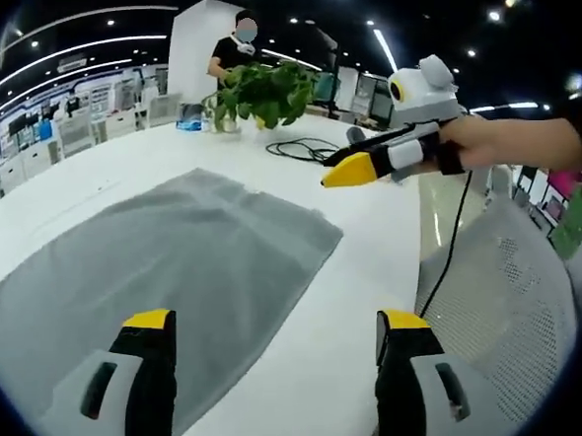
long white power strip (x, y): long white power strip not visible
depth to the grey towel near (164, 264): 20.6 cm
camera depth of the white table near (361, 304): 20.8 cm
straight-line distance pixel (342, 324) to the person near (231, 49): 176.0 cm
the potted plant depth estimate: 55.2 cm
